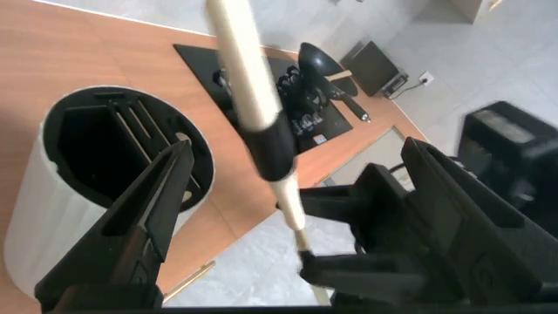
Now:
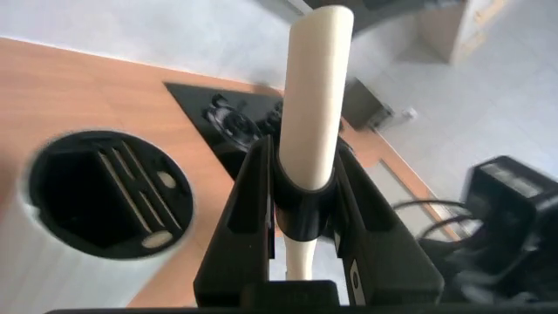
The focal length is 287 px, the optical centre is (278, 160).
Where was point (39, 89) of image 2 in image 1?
[46, 50]
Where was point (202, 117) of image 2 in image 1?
[213, 81]
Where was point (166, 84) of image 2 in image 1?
[175, 46]
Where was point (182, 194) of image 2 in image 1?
[201, 154]
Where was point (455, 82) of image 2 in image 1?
[477, 43]
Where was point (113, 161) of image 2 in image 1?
[129, 119]
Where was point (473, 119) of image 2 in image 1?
[493, 84]
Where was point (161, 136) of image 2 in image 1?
[172, 100]
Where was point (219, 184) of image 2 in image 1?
[232, 148]
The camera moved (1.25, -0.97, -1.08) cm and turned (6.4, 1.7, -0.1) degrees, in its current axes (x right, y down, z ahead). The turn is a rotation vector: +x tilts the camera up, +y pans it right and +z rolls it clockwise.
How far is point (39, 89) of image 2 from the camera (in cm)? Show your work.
Same point in image 1: (46, 50)
Lens distortion: small
With the camera's turn undone = (46, 50) rotated by (-6.4, -1.7, 0.1) degrees = (40, 83)
Shift in y = 83 - 89 = -6 px, too small to triangulate
Depth ≈ 50.1 cm
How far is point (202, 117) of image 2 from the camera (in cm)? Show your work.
Same point in image 1: (213, 81)
Lens distortion: small
With the camera's turn undone = (213, 81) rotated by (-6.4, -1.7, 0.1) degrees = (206, 114)
Shift in x = 206 - 202 = 4 px, too small to triangulate
Depth ≈ 81.3 cm
